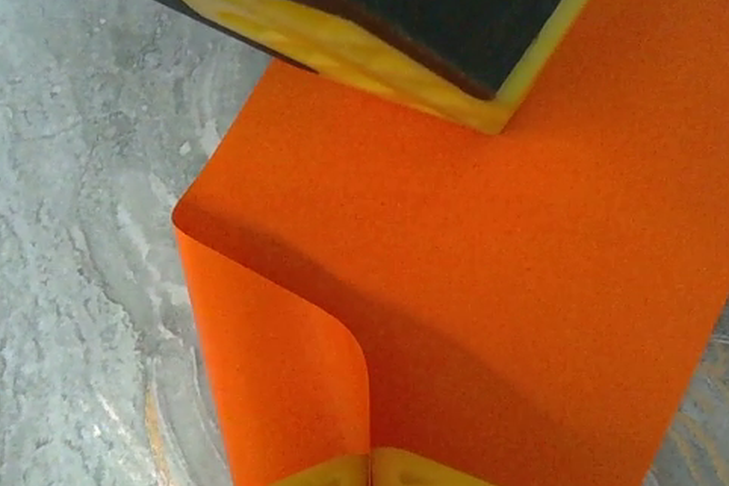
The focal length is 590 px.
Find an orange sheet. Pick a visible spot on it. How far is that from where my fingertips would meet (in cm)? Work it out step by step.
Where the fingertips would meet: pixel (371, 480), depth ≈ 9.3 cm
Orange sheet: pixel (495, 308), depth ≈ 10.9 cm
Ahead = object depth - fingertip depth = 10.9 - 9.3 = 1.6 cm
Right of the fingertips ≈ 2.3 cm
Down from the fingertips ≈ -2.6 cm
Distance = √(ahead² + right² + down²) = √(1.6² + 2.3² + (-2.6)²) = 3.8 cm
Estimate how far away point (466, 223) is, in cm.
11.3
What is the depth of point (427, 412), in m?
0.108
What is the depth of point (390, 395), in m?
0.109
